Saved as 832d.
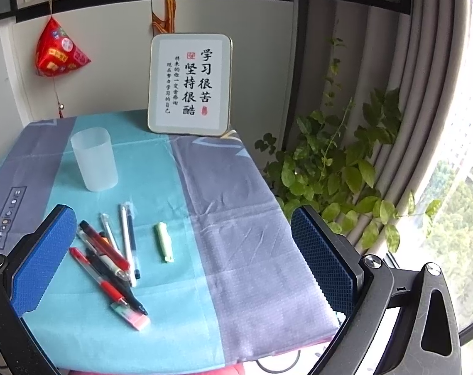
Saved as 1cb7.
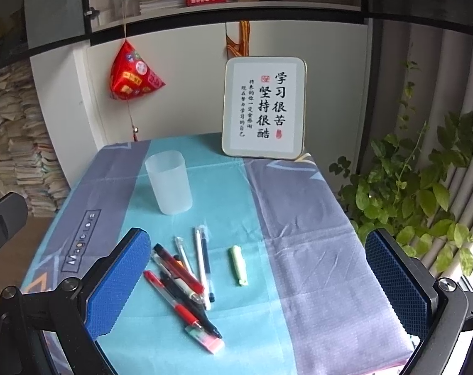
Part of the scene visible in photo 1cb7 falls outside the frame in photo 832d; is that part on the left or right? left
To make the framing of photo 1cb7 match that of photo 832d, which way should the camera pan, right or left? right
